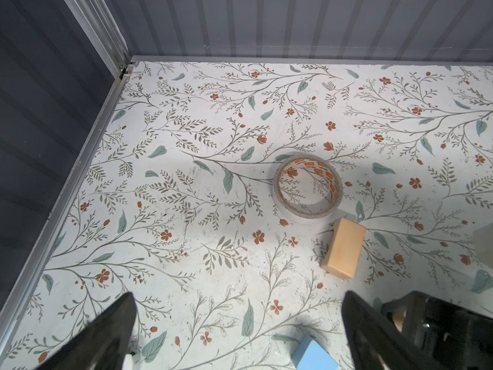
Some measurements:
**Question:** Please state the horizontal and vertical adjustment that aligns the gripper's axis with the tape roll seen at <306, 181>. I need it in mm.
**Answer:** Move the gripper 105 millimeters to the right and 47 millimeters down.

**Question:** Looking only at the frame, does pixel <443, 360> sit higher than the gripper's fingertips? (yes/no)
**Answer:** No.

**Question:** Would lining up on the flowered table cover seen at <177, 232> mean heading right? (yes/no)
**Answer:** no

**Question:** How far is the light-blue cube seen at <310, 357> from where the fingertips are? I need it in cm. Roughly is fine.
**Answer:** Looks like 17 centimeters.

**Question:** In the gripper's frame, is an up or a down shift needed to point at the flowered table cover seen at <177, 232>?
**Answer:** You'd move down.

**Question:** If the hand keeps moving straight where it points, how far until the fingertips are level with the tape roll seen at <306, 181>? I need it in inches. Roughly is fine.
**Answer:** About 8 inches, forward only.

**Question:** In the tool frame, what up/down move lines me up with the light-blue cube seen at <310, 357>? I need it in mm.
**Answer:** Move 142 millimeters down.

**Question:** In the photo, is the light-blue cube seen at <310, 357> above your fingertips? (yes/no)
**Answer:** No.

